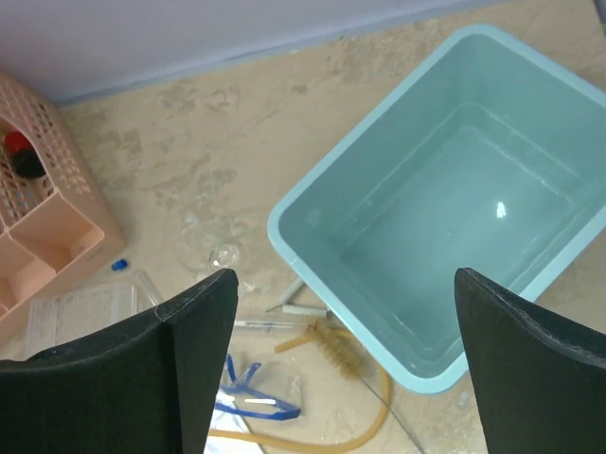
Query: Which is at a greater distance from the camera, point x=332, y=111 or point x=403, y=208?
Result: point x=332, y=111
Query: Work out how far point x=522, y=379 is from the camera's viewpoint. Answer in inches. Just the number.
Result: 3.4
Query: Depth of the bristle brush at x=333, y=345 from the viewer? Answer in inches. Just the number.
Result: 18.5
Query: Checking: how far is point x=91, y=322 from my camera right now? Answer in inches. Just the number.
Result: 22.9
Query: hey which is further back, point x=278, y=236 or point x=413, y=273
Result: point x=413, y=273
